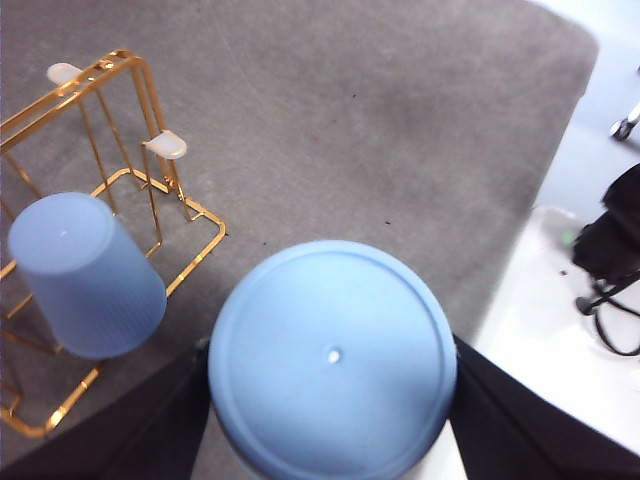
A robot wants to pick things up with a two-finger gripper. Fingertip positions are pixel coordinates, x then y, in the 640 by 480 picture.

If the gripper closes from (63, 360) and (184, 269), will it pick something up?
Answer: No

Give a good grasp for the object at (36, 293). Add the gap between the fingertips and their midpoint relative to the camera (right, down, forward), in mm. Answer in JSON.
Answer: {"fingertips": [[18, 307], [148, 232]], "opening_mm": 86, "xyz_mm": [-152, 17, 288]}

